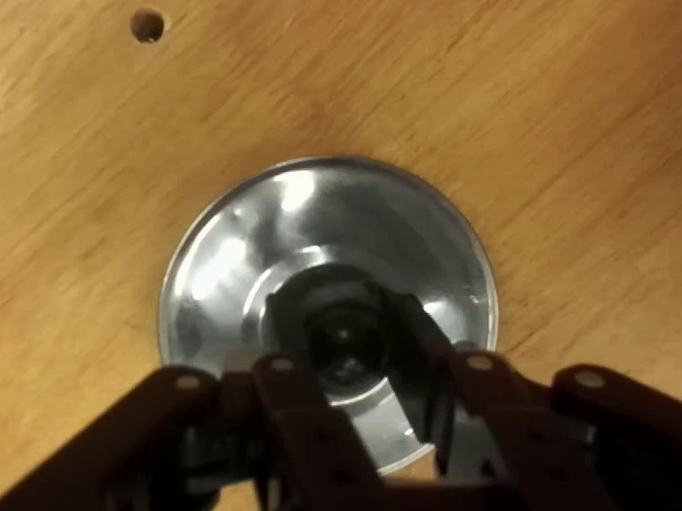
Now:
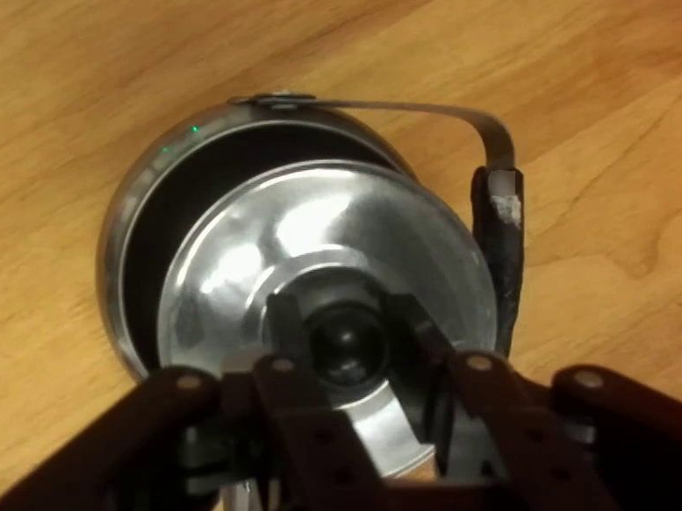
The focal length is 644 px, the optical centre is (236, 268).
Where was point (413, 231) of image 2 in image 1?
moved
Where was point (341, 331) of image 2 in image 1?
moved
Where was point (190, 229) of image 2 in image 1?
moved
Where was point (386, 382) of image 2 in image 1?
moved
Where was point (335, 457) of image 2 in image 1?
on the gripper
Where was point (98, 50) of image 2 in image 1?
out of view
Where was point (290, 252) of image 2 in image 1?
moved
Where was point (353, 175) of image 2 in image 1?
moved
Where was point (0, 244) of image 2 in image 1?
[595, 284]
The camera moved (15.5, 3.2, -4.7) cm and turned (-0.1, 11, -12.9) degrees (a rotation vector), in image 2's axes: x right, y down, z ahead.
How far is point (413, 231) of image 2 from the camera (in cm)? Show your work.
Same point in image 1: it moved, so can't triangulate
Estimated depth: about 17.6 cm
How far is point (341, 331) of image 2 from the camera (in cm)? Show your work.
Same point in image 1: it moved, so can't triangulate
Estimated depth: about 16.1 cm
